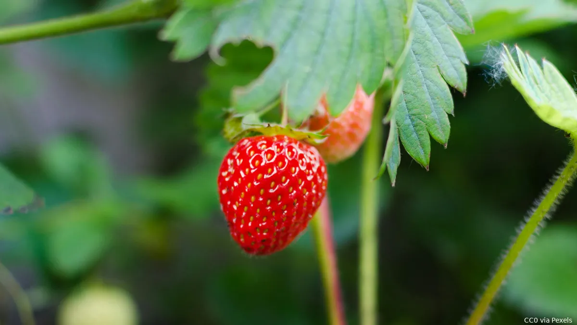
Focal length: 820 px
[INFO] the spot at (294, 17) camera distance: 17 cm
[INFO] the green sepal at (259, 128) depth value: 19 cm
[INFO] which nearer the spot at (307, 89) or the spot at (153, 6): the spot at (307, 89)
